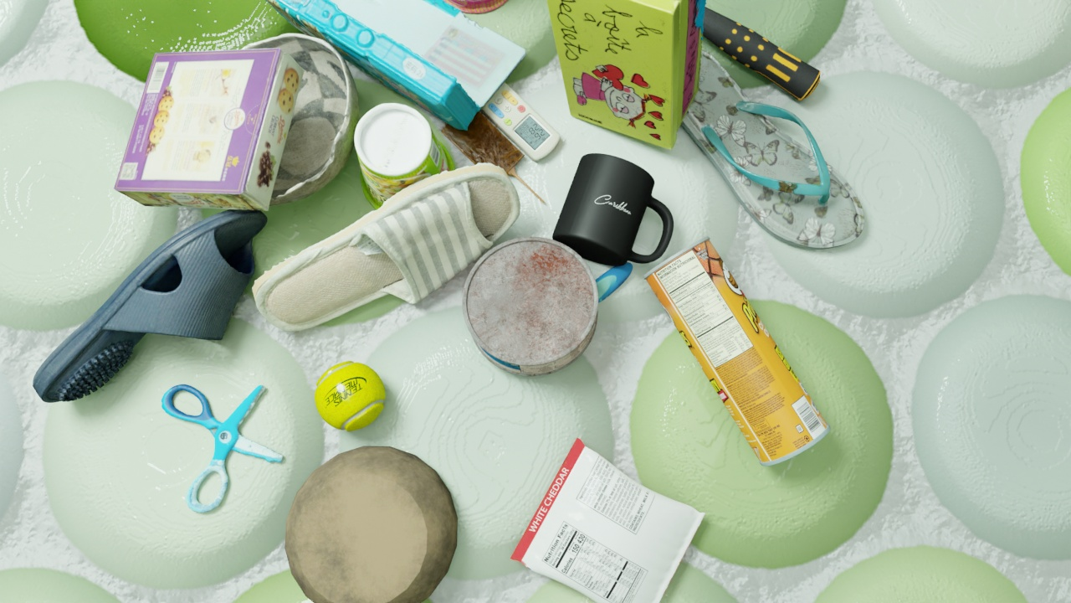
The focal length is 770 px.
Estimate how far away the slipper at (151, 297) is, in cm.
72.2
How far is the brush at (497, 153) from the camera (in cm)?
79.4
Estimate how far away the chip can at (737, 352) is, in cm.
74.7
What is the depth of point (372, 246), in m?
0.706
